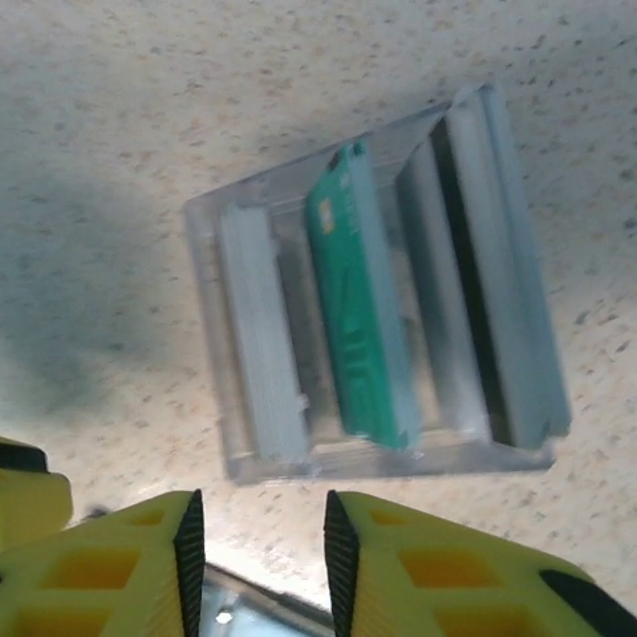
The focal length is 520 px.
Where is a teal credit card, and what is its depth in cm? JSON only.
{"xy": [356, 282], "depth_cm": 15.4}
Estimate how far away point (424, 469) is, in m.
0.202
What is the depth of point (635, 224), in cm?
18.1
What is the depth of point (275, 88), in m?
0.227
